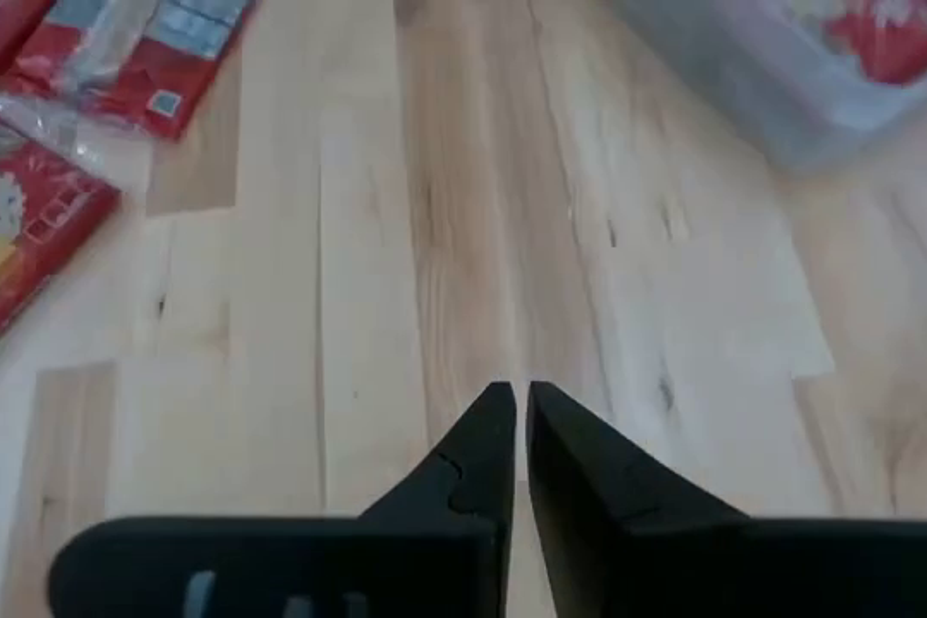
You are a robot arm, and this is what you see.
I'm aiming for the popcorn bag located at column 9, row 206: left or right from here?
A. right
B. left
B

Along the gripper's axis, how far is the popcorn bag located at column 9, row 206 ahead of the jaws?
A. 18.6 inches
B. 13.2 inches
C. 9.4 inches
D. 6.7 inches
D

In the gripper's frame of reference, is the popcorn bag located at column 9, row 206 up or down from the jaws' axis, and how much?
up by 0.4 inches

